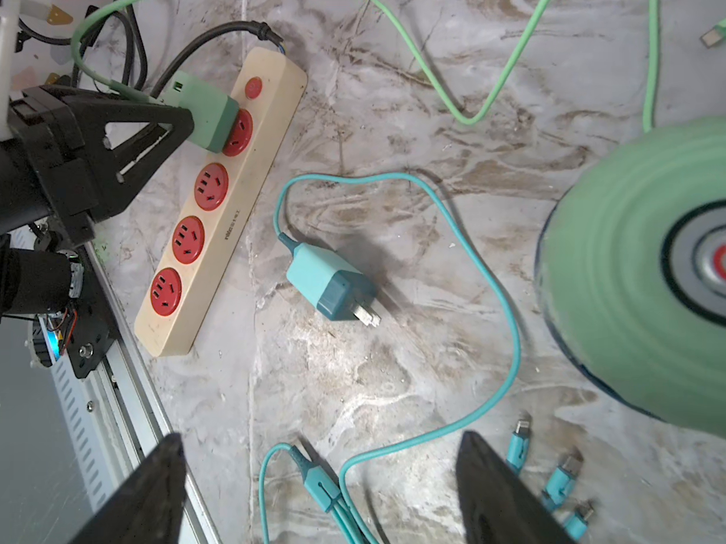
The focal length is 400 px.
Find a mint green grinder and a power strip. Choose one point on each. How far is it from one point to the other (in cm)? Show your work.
Mint green grinder: at (720, 276), depth ≈ 9.4 cm
Power strip: at (218, 219), depth ≈ 30.8 cm
Gap across the image ≈ 17.7 cm
Depth gap = 30.8 − 9.4 = 21.4 cm
Total distance = √(gap across the image² + depth gap²) = √(17.7² + 21.4²) = 27.8 cm
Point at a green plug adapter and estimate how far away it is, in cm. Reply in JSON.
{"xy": [208, 118], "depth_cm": 29.2}
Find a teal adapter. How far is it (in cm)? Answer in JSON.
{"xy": [331, 282], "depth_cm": 23.1}
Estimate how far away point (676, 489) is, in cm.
17.3
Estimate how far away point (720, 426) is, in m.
0.10
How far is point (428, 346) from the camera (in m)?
0.24
